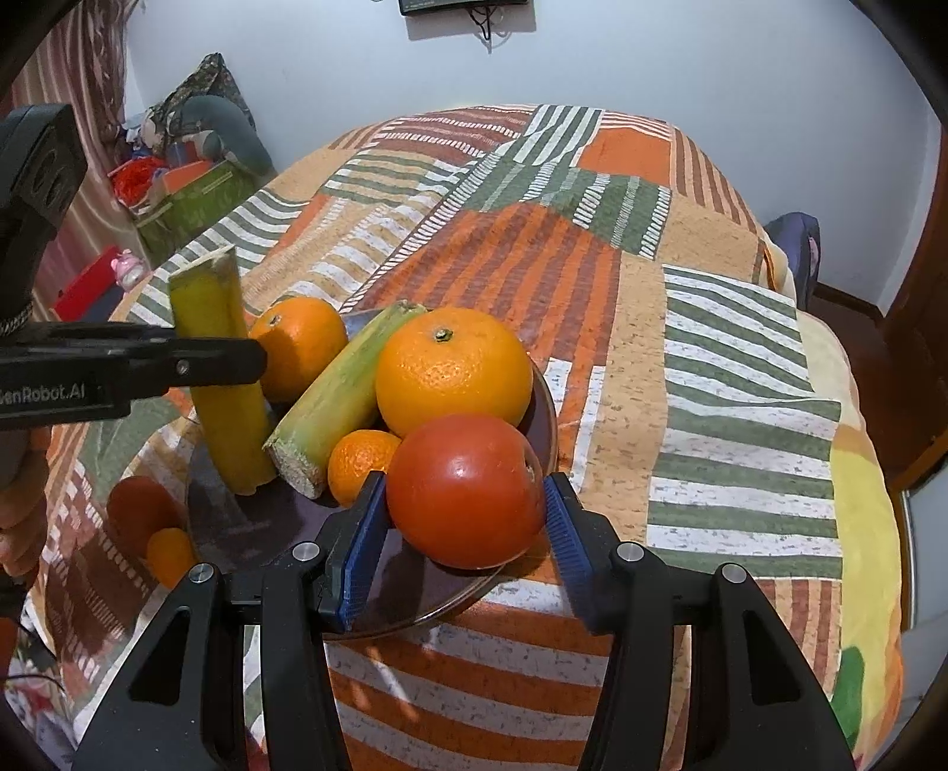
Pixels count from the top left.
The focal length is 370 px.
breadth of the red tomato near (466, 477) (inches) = 1.8
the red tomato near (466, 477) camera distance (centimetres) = 9.2
